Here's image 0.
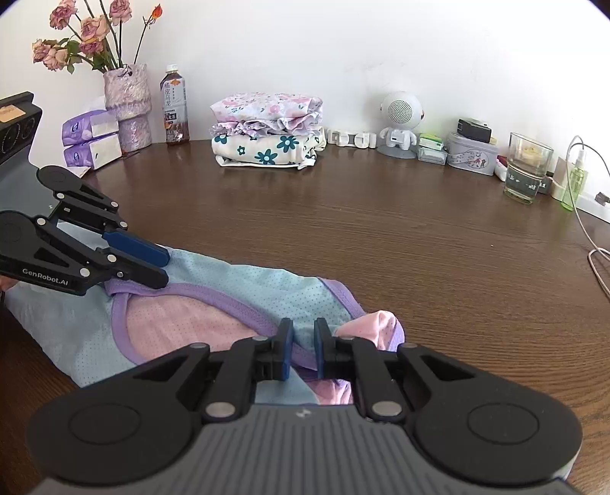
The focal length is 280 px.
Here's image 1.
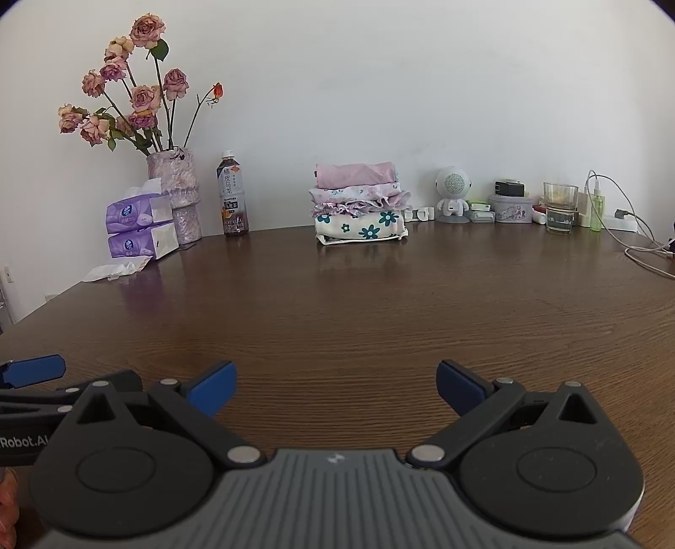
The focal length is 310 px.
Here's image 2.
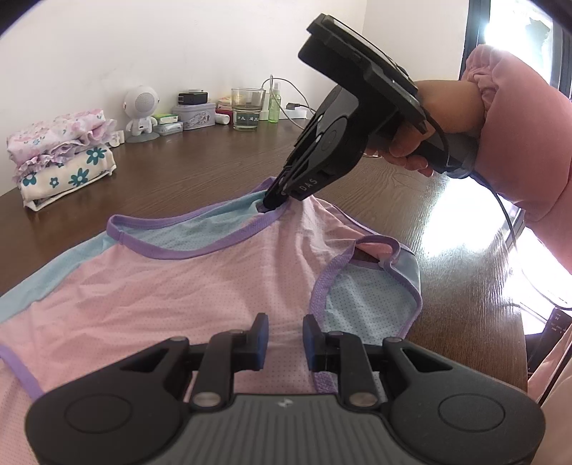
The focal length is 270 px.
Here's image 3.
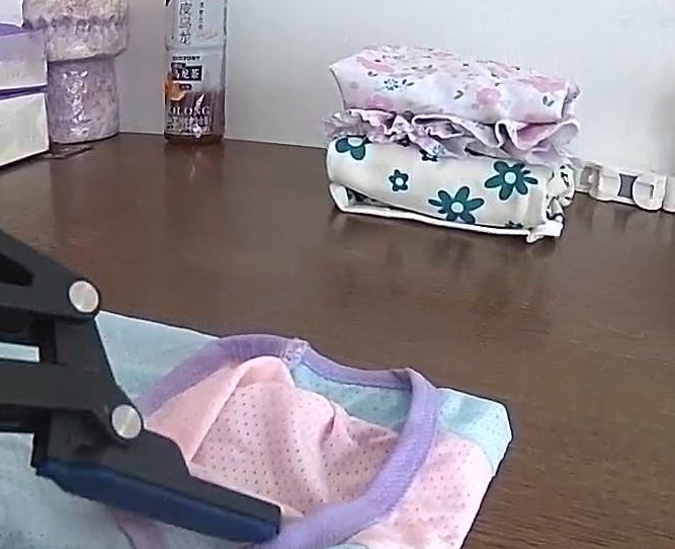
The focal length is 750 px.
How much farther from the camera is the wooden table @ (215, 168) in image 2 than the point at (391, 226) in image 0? 9.2 cm
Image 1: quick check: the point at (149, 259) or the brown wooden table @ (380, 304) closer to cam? the brown wooden table @ (380, 304)
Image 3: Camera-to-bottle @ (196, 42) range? about 73.6 cm
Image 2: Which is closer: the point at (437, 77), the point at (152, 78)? the point at (152, 78)
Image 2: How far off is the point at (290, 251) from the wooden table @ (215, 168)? about 23.1 cm
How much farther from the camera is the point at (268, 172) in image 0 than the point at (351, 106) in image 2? 26.4 cm
